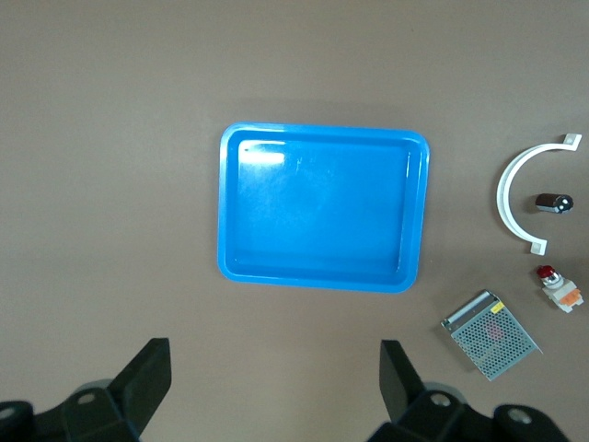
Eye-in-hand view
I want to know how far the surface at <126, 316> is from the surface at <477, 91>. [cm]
Approx. 72.0 centimeters
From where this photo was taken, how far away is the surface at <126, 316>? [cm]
Approx. 65.5 centimeters
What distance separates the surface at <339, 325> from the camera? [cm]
Approx. 63.7 centimeters
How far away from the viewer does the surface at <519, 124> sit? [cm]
Approx. 57.2 centimeters
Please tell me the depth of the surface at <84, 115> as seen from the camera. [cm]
Approx. 60.6 centimeters
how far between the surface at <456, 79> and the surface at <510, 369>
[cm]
Approx. 51.1 centimeters
